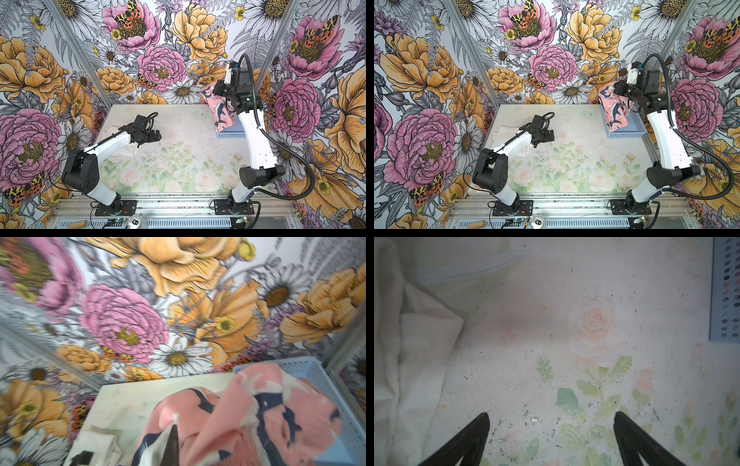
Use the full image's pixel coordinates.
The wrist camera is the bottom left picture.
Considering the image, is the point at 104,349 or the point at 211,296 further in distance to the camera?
the point at 104,349

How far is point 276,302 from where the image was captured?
35.7cm

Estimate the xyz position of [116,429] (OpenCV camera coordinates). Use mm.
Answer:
(-319, 335, 634)

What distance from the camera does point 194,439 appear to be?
83 mm

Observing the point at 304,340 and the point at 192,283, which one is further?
the point at 304,340

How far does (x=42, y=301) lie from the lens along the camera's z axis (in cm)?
44.3

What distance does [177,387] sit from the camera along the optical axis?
0.647 metres

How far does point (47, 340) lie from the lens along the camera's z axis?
0.603 m

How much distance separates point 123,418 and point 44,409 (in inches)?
15.77

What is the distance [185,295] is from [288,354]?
1.454ft

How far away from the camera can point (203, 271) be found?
0.322 meters

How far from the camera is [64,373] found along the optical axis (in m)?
0.741

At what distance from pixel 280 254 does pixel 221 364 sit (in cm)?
38.3

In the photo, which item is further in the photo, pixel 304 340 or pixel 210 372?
pixel 210 372

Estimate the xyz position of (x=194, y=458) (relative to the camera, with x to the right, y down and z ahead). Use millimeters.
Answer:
(7, 48, 65)

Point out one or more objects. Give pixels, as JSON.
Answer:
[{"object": "pink garment", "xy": [238, 415]}]

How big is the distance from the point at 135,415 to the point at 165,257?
2.050ft

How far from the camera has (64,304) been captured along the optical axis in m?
0.441
